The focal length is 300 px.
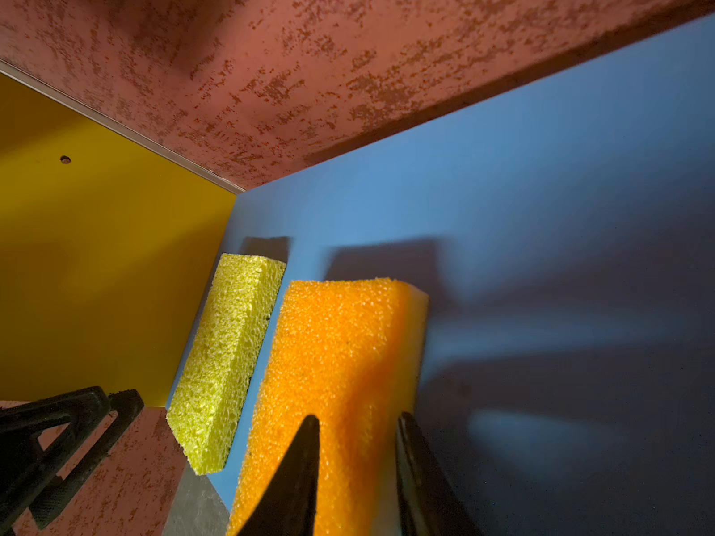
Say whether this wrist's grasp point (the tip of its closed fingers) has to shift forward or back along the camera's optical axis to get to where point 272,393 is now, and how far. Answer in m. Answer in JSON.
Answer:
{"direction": "forward", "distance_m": 0.032}

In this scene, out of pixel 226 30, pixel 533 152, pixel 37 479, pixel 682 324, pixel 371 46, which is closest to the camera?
pixel 682 324

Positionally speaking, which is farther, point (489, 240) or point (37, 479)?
point (37, 479)

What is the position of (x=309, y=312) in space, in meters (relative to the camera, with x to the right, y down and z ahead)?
(-0.021, 0.017, 0.126)

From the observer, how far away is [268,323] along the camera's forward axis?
0.191 meters

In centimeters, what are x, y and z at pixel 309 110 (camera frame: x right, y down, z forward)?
(-4.5, -13.7, 27.7)

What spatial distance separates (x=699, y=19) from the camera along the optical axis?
0.084 meters

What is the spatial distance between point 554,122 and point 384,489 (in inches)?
4.83

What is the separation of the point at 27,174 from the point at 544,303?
32.5 centimetres

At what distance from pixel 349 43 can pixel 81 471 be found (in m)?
0.316

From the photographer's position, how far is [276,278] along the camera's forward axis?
0.634 feet

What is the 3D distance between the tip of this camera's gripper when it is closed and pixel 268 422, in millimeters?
46

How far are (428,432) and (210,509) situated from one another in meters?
0.487

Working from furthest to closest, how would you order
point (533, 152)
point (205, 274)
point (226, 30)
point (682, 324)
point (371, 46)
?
point (205, 274) > point (226, 30) > point (371, 46) > point (533, 152) > point (682, 324)

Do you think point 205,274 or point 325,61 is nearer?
point 325,61

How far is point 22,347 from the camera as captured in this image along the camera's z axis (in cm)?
21.0

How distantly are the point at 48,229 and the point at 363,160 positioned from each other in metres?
0.240

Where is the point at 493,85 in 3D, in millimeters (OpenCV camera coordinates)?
(88, -110, 194)

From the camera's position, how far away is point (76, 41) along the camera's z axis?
0.920ft

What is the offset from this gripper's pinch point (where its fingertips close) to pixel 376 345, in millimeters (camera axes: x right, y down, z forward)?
(7, -26, 0)

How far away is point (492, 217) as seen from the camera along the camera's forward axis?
10.9cm

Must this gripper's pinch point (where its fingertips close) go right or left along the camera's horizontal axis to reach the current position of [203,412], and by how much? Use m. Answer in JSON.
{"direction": "left", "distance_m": 0.092}

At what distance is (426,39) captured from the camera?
0.176 metres

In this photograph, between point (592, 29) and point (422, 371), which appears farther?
point (592, 29)

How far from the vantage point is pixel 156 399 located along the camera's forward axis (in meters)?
0.270

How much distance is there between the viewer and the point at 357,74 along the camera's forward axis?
8.61 inches

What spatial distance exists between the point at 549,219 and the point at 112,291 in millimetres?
305
